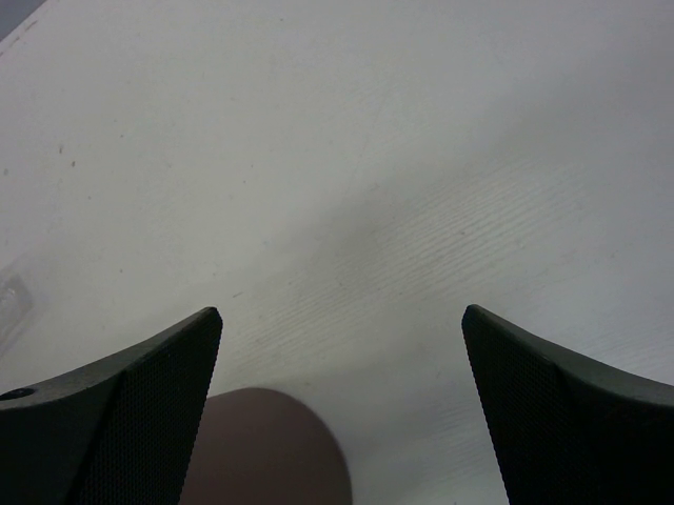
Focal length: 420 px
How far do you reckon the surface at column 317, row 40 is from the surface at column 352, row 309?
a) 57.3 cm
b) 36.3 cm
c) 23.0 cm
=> c) 23.0 cm
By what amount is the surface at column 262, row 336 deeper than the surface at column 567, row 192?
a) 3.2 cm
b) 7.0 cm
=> b) 7.0 cm
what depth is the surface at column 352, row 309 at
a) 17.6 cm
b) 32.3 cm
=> b) 32.3 cm
